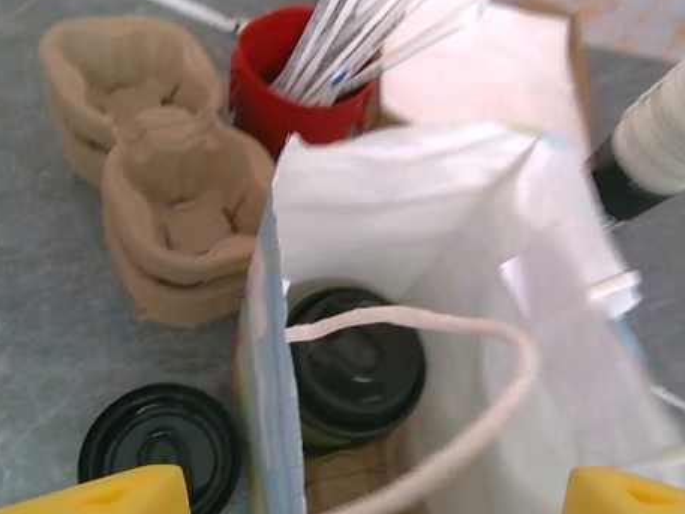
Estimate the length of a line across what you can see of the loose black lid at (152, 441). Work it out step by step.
Real size ≈ 9.0 cm
Edges: (97, 418), (238, 478)
Size in the image = √((238 − 97)² + (478 − 418)²) = 153 px
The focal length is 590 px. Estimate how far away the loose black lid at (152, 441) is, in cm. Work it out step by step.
Depth = focal length × real size ÷ size in the image = 590 × 9.0 ÷ 153 = 34.7 cm
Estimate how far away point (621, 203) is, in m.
0.527
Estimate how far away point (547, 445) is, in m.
0.259
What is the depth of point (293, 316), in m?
0.329
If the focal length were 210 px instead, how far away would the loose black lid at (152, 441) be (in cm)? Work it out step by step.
Depth = focal length × real size ÷ size in the image = 210 × 9.0 ÷ 153 = 12.4 cm
